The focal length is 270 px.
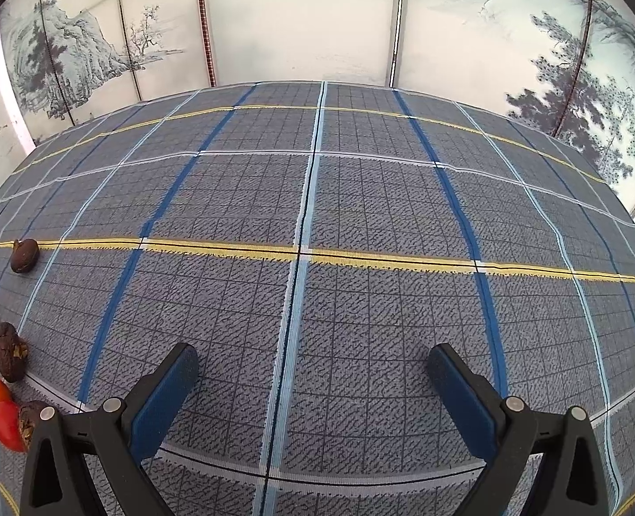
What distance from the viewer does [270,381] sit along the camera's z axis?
0.343 feet

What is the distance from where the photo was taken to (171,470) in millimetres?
75

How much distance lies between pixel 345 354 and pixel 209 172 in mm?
169

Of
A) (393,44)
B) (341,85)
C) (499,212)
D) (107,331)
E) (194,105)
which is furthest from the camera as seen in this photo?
(393,44)

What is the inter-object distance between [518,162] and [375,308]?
268 millimetres

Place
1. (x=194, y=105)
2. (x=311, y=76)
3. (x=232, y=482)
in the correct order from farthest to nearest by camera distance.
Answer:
(x=311, y=76), (x=194, y=105), (x=232, y=482)

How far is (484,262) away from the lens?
0.475 ft

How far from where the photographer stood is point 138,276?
13.5 cm

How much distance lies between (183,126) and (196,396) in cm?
28.8

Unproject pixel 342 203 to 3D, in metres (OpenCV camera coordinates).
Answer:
(0.016, -0.035, 0.173)

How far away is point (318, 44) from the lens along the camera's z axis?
536 millimetres

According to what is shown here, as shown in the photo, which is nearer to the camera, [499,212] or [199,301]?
[199,301]

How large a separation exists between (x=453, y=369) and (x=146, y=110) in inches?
19.59

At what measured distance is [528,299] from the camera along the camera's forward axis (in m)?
0.129

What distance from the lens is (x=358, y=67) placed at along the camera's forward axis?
0.579m

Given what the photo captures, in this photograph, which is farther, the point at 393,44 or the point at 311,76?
the point at 311,76

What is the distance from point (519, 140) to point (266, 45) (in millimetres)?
625

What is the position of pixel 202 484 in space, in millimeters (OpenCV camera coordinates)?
(-46, 91, 73)

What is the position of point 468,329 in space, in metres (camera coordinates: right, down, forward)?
(0.076, 0.035, 0.118)

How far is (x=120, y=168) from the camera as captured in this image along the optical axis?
8.43 inches

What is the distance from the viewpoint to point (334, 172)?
194 mm

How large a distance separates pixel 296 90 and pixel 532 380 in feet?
1.312

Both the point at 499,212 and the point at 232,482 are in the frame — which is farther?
the point at 499,212
